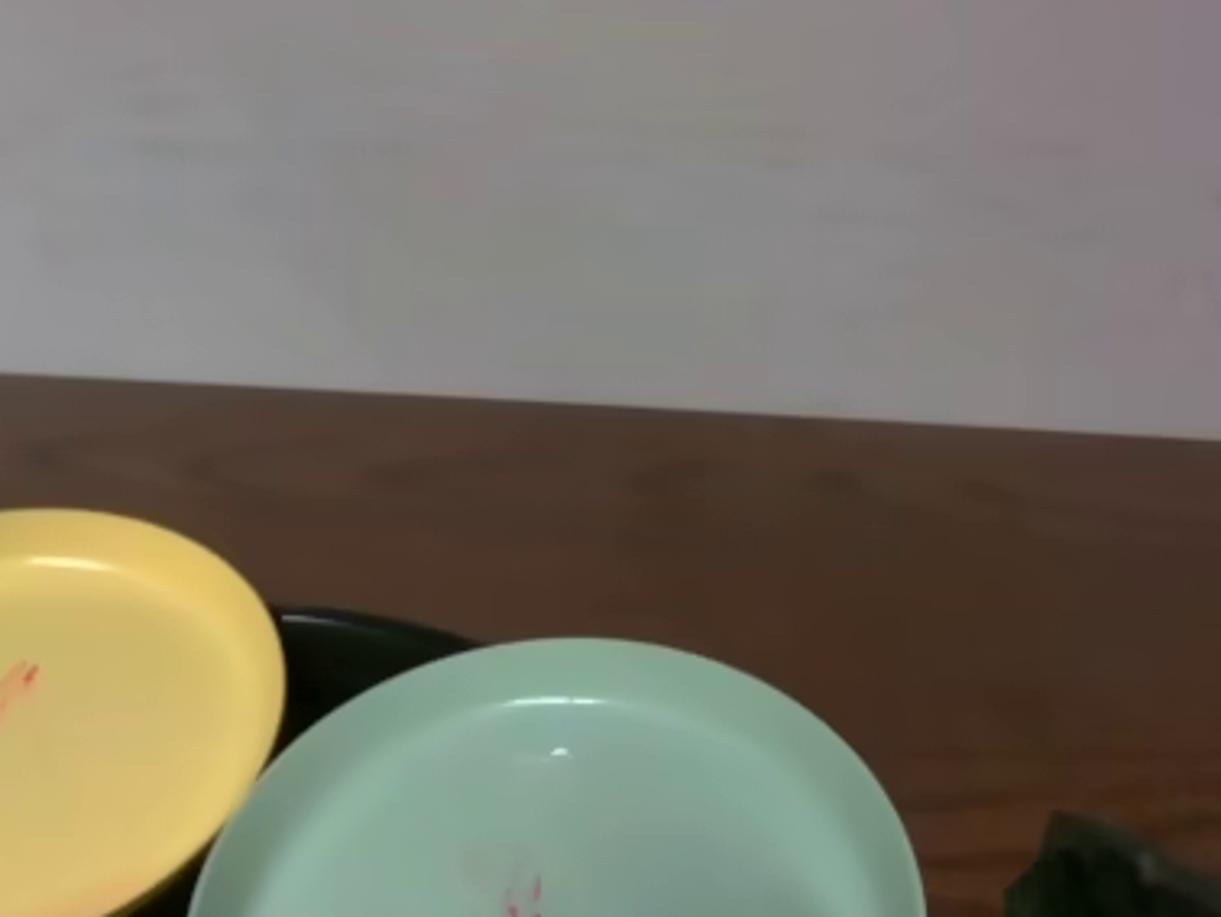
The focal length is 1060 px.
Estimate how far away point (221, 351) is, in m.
0.636
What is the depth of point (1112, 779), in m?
0.350
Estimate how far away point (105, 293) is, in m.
0.628
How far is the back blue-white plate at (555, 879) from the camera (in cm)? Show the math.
Actual size ≈ 18.5 cm
Edge pixels: (199, 879), (921, 879)
Size in the image = 921 − 199 = 722 px
Depth = focal length × actual size / size in the image = 1060 × 18.5 / 722 = 27.2 cm
